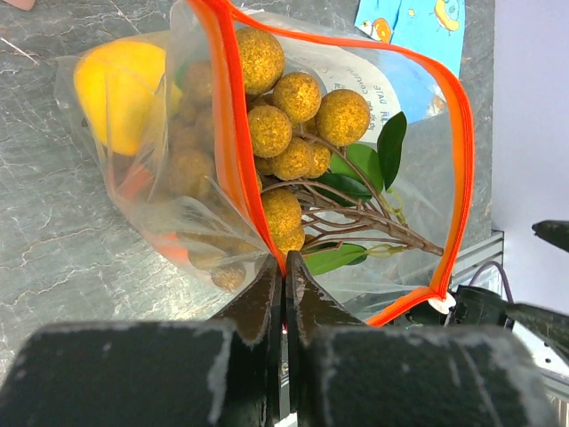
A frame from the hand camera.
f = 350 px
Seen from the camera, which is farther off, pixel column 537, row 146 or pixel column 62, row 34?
pixel column 537, row 146
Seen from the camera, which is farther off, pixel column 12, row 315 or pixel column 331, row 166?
pixel column 12, row 315
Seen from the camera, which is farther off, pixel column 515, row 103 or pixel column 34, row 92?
pixel column 515, row 103
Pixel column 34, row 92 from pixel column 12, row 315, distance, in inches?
about 7 inches
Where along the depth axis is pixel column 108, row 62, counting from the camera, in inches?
about 10 inches
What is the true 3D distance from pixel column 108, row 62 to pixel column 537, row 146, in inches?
about 28 inches
